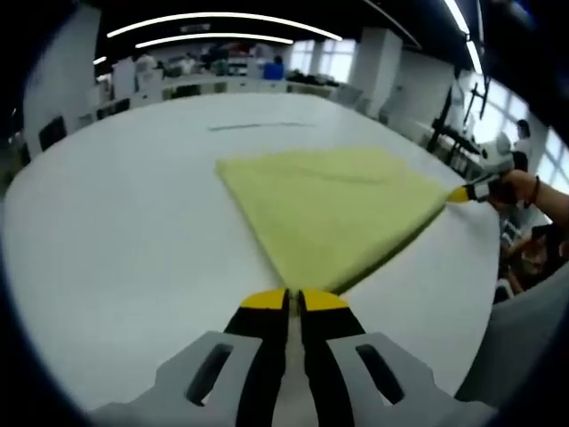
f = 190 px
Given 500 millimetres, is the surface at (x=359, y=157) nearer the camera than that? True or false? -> True
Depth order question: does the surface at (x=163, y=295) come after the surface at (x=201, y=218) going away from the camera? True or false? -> False
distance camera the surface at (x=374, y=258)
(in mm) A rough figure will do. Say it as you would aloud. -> One hundred sixty-four millimetres
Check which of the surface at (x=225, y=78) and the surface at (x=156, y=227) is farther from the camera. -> The surface at (x=225, y=78)
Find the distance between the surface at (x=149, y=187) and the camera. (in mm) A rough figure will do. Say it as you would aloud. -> One hundred ninety-five millimetres
